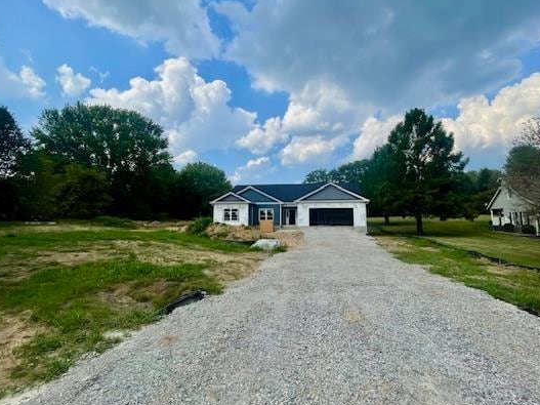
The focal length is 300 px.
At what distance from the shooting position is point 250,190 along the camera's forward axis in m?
33.3

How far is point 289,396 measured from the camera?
3.51 meters

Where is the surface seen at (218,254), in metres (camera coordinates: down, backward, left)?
(2.38, -13.93, 2.31)

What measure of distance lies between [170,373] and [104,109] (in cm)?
5314

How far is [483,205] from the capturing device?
131 feet

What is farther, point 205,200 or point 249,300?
point 205,200

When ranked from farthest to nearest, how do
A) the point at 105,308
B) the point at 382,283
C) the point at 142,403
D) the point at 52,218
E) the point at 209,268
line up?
the point at 52,218
the point at 209,268
the point at 382,283
the point at 105,308
the point at 142,403

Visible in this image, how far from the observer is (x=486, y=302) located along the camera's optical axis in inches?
268

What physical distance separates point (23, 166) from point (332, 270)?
3382 cm

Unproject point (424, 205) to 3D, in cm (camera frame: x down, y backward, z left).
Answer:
(25, -2480, -1326)

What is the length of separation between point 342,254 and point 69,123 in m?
48.7

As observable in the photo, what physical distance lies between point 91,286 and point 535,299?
10910mm

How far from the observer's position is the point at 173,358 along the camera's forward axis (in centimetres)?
454

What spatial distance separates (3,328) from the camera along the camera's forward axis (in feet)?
18.5

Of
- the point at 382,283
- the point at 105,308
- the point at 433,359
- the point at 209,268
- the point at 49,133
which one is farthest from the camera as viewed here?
the point at 49,133

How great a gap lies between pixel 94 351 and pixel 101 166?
1854 inches

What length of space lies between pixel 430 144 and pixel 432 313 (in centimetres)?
2473

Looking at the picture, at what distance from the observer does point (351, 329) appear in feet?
17.7

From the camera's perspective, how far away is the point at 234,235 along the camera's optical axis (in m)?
21.6

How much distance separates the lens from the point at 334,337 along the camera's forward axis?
5.04 metres

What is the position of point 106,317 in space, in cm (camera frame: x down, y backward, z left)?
(229, -628, 328)

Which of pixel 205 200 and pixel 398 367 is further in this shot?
pixel 205 200

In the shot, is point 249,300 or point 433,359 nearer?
point 433,359
